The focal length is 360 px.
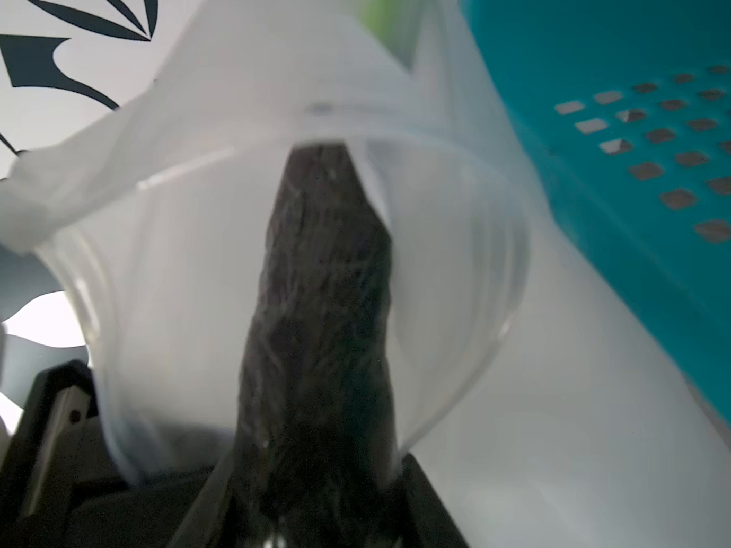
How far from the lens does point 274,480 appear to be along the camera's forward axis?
2.36 inches

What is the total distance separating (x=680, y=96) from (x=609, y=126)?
30 millimetres

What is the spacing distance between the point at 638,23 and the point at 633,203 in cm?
7.8

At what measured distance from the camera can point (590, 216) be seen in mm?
102

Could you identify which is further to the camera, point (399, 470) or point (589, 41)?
point (589, 41)

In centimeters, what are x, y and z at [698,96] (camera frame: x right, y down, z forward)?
(10.7, -5.4, 12.5)

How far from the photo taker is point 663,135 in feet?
0.377

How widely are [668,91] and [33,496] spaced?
0.232 meters

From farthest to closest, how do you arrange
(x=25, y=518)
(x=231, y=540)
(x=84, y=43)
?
1. (x=84, y=43)
2. (x=25, y=518)
3. (x=231, y=540)

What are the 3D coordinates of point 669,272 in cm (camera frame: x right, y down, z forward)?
(6.9, 0.0, 8.8)

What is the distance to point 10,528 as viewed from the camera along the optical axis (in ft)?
0.294

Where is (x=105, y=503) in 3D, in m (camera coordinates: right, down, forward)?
(-0.074, 0.061, 0.096)

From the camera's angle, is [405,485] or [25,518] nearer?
[405,485]

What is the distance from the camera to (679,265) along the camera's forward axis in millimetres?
89

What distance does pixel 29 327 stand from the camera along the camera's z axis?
52.2 cm

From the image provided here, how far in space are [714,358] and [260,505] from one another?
0.094 metres

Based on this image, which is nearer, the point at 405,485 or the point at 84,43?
the point at 405,485

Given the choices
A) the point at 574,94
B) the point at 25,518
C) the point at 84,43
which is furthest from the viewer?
the point at 84,43

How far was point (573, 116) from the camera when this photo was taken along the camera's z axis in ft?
0.405

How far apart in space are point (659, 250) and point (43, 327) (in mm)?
738

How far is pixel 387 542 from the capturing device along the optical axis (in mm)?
65

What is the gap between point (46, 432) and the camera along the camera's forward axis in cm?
11.1

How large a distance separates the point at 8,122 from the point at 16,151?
35 mm
